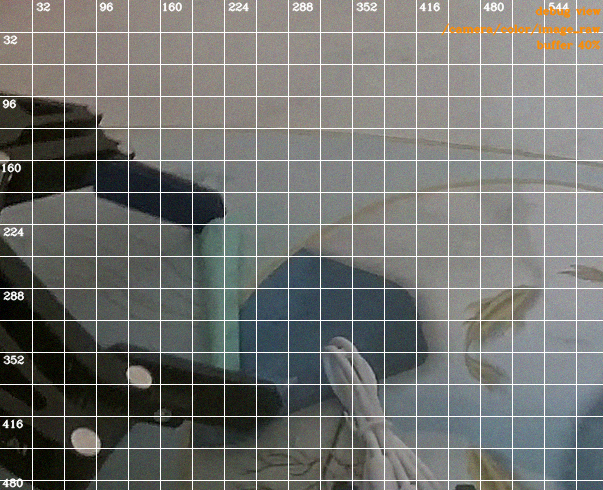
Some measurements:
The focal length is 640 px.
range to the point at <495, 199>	267mm
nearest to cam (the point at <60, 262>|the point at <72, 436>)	the point at <72, 436>
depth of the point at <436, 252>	244mm
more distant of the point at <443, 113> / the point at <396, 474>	the point at <443, 113>
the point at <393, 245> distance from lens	250mm
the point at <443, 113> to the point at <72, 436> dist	253mm
